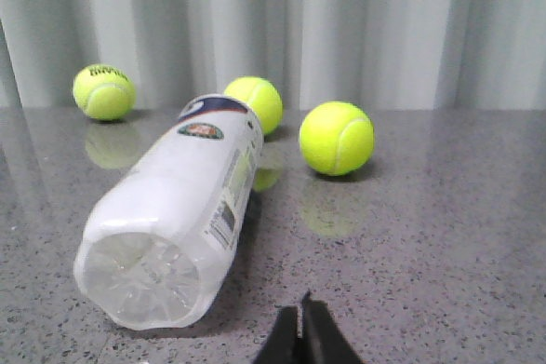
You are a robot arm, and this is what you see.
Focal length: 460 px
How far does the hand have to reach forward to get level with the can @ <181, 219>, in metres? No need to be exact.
Looks like 0.10 m.

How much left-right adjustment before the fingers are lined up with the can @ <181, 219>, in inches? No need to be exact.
For the can @ <181, 219>: 2 in to the left.

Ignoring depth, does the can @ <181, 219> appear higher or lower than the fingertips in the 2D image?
In the 2D image, the can @ <181, 219> appears higher than the fingertips.

